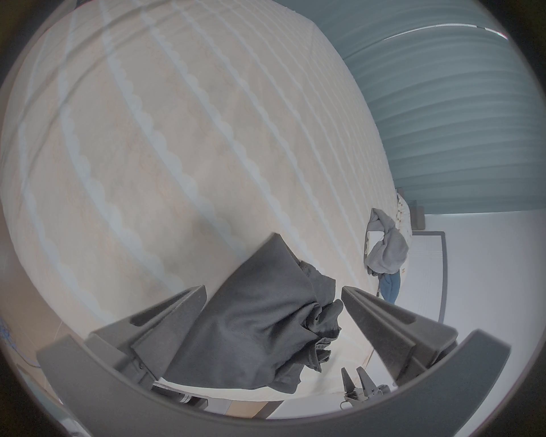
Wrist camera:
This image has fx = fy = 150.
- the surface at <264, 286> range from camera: 16.8 cm.
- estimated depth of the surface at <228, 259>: 16.0 cm.
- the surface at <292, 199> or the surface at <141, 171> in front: The surface at <141, 171>.
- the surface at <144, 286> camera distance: 10.3 cm.
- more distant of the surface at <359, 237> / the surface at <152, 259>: The surface at <359, 237>.
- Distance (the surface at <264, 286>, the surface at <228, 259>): 5.5 cm.
